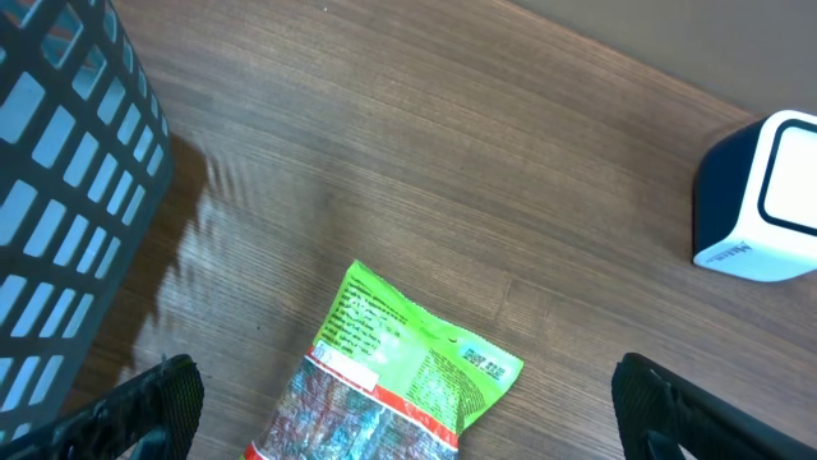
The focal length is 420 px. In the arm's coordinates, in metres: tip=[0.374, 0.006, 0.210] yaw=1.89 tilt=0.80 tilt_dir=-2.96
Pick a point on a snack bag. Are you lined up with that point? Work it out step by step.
Snack bag: at (401, 377)
Spot straight below the gripper: (364, 375)
Error right in the picture ≈ 0.024 m
Error up in the picture ≈ -0.001 m
Picture right, in the arm's axes = (cos(yaw), sin(yaw)) = (cos(1.89), sin(1.89)) = (-0.314, 0.949)
Picture up, in the arm's axes = (-sin(yaw), cos(yaw)) = (-0.949, -0.314)
Move = error right · picture right + error up · picture up = 0.024 · (-0.314, 0.949) + (-0.001) · (-0.949, -0.314) = (-0.007, 0.023) m
New position = tip + move = (0.374, 0.006) + (-0.007, 0.023) = (0.367, 0.029) m
Length of the move = √((-0.007)² + 0.023²) = 0.024 m
Lined up (within 0.02 m)? 0.024 ≥ 0.02, so no
